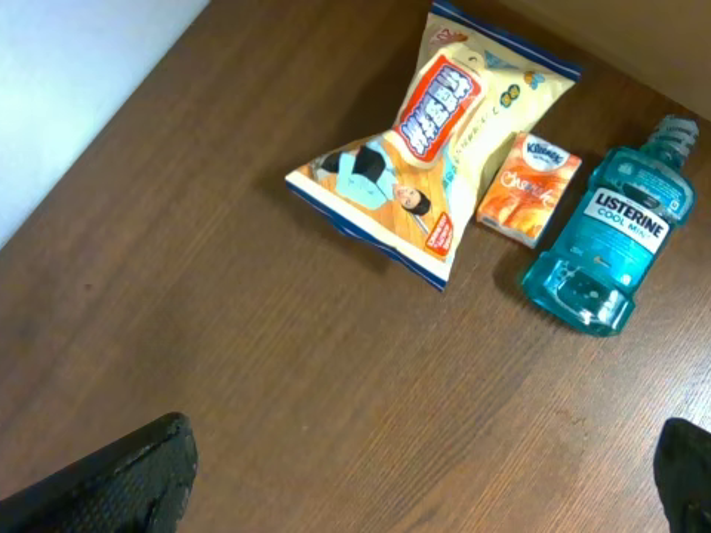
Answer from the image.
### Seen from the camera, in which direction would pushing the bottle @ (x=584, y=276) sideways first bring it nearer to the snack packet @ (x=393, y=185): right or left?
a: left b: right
a

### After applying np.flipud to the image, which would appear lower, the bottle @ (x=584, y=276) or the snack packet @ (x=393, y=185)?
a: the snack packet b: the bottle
a

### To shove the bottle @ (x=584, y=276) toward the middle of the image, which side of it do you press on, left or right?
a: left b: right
b

